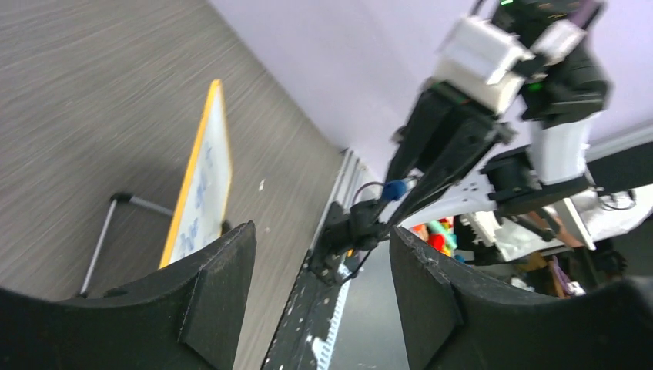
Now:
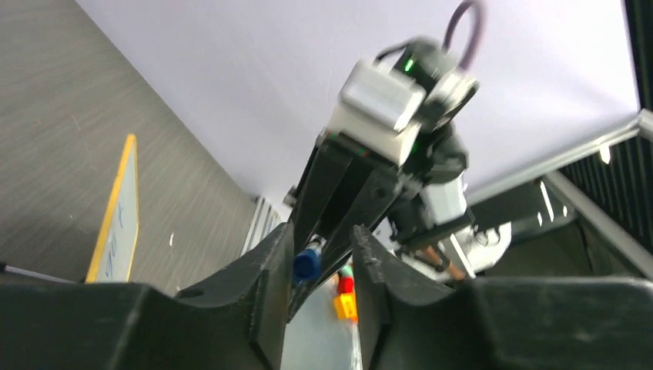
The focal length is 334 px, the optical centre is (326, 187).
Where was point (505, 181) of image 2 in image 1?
[650, 129]
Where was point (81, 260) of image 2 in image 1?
hidden
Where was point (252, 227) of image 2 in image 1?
[339, 177]
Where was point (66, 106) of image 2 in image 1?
[171, 63]
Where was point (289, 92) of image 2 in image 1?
[376, 35]
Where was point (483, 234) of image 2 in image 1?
[611, 198]
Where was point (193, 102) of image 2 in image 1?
[282, 55]
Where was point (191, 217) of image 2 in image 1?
[280, 166]
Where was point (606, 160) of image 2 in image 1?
out of view
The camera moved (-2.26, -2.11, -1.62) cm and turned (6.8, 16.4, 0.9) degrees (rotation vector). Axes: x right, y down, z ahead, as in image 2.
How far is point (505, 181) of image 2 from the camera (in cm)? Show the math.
Same point in image 1: (650, 129)
Lens distortion: small
Without the rotation = (650, 129) rotated by (-6.8, -16.4, -0.9) degrees = (499, 173)
Shift in y = 173 - 181 = -8 px, too small to triangulate
Depth by eye ~ 88.4 cm
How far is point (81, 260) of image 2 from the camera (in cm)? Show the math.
Same point in image 1: hidden, so can't triangulate
Depth by eye ~ 43.9 cm
